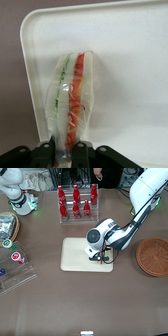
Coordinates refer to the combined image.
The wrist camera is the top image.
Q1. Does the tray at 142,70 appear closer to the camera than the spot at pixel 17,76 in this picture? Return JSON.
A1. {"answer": true}

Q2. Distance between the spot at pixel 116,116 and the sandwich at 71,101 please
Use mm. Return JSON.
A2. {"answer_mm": 109}

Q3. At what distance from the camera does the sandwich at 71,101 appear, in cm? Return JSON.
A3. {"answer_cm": 13.4}

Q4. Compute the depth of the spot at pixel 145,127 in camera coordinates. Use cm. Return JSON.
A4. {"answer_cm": 21.4}

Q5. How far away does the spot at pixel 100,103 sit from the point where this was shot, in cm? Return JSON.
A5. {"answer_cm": 21.3}

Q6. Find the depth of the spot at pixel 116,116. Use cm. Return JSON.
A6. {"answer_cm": 21.6}

